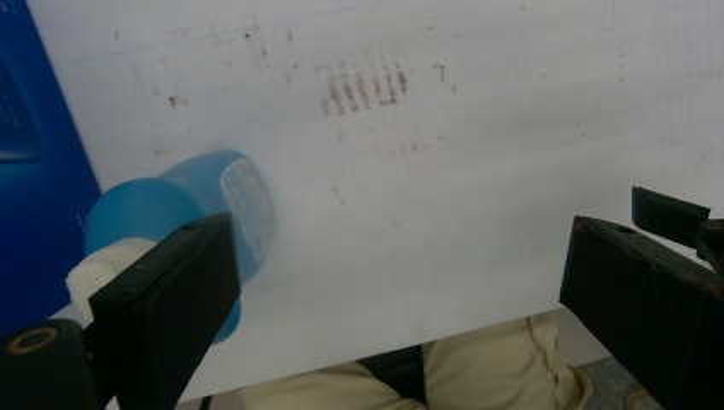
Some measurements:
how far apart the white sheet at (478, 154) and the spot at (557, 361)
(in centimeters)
31.6 cm or so.

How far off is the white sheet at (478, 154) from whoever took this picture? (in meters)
Approximately 0.324 m.

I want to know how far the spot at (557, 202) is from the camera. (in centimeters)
Somewhere near 34.6 cm.

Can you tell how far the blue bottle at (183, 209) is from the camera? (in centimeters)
13.9 cm, roughly.

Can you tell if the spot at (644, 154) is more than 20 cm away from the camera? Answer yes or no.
yes

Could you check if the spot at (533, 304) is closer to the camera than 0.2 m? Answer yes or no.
no

